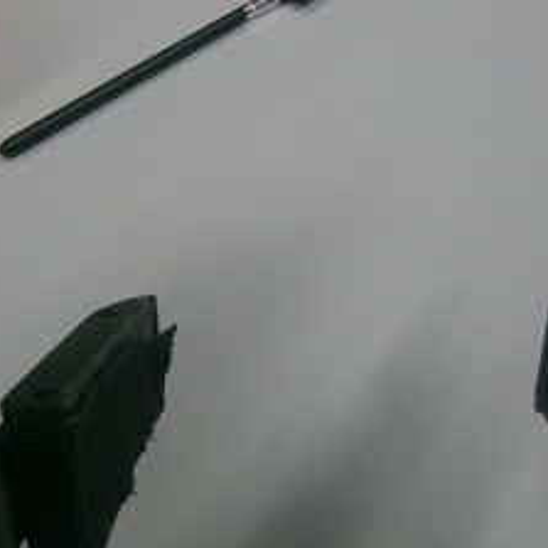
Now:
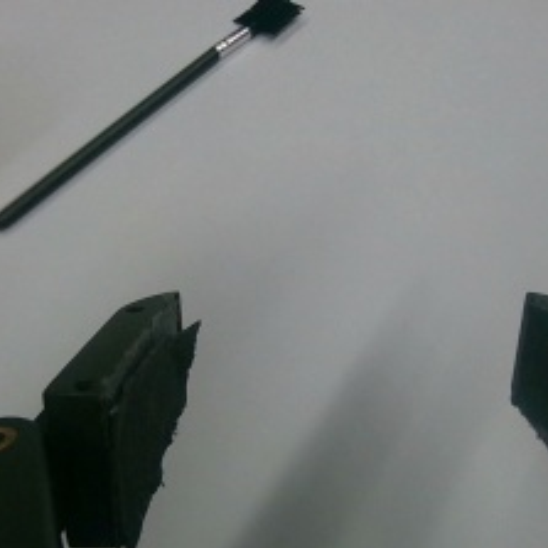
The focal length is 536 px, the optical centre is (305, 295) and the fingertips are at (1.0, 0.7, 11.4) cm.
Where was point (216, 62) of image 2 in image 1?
[243, 22]
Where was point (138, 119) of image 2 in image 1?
[161, 65]
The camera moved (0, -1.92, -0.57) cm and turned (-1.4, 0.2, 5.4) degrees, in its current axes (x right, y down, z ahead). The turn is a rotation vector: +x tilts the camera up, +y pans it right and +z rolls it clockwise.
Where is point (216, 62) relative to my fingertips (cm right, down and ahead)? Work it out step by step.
Same point in image 1: (243, 22)
Lens distortion: small
Without the rotation = (243, 22) rotated by (1.4, -0.2, -5.4) degrees = (214, 12)
Parallax in y = 12 − 62 = -50 px
Pixels from centre = 12 − 295 = -283 px
Depth = (focal length × move down − pixels from centre × move ahead) ÷ parallax = (536 × (-1.92) − (-283) × (-0.57)) ÷ (-50) = (-1029.12 − 161.31) ÷ (-50) = -1190.43 ÷ (-50) = 23.8 cm
Right of the camera = (x − centre x) × depth ÷ focal length = (216 − 305) × 23.8 ÷ 536 = -4.0 cm
Down from the camera = (y − centre y) × depth ÷ focal length = (62 − 295) × 23.8 ÷ 536 = -10.3 cm
From the fingertips = (right, down, depth) − fingertips = (-4.0, -10.3, 23.8) − (1.0, 0.7, 11.4) = (-5.0, -11.0, 12.4) cm
Between the fingers? no
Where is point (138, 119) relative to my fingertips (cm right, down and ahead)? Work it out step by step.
Same point in image 1: (161, 65)
Lens distortion: small
Without the rotation = (161, 65) rotated by (1.4, -0.2, -5.4) degrees = (136, 64)
Parallax in y = 64 − 119 = -55 px
Pixels from centre = 64 − 295 = -231 px
Depth = (focal length × move down − pixels from centre × move ahead) ÷ parallax = (536 × (-1.92) − (-231) × (-0.57)) ÷ (-55) = (-1029.12 − 131.67) ÷ (-55) = -1160.79 ÷ (-55) = 21.1 cm
Right of the camera = (x − centre x) × depth ÷ focal length = (138 − 305) × 21.1 ÷ 536 = -6.6 cm
Down from the camera = (y − centre y) × depth ÷ focal length = (119 − 295) × 21.1 ÷ 536 = -6.9 cm
From the fingertips = (right, down, depth) − fingertips = (-6.6, -6.9, 21.1) − (1.0, 0.7, 11.4) = (-7.6, -7.6, 9.7) cm
Between the fingers? no
